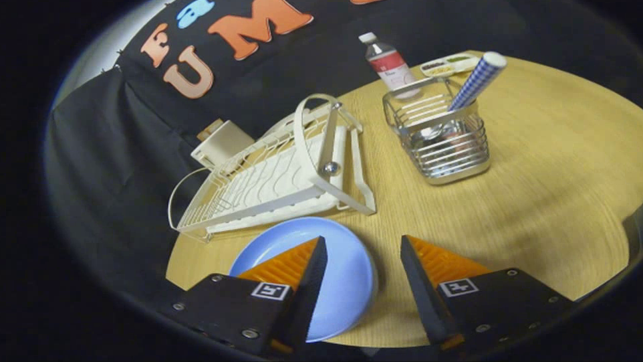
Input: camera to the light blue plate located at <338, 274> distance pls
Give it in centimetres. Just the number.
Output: 20.0
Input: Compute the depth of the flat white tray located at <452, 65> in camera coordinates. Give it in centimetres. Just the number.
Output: 36.5
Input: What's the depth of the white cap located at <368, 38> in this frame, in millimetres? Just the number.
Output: 316
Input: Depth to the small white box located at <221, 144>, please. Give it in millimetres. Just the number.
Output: 661
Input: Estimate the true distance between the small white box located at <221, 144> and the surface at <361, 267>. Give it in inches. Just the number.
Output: 25.3
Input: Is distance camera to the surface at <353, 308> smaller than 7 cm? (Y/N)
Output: N.
